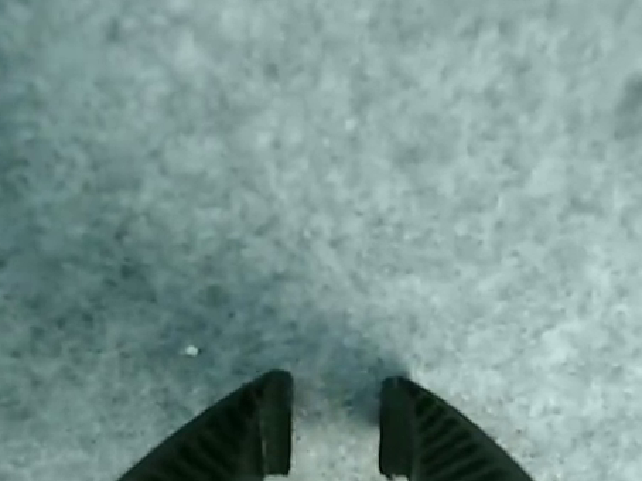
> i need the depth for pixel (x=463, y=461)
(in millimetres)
94 mm
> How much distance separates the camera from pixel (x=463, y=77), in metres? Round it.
0.10 m
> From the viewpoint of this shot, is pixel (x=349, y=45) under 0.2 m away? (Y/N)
Y
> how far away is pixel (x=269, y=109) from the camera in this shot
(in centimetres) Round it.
10 cm
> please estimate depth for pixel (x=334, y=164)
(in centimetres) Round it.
10 cm
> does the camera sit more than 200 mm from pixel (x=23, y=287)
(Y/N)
N
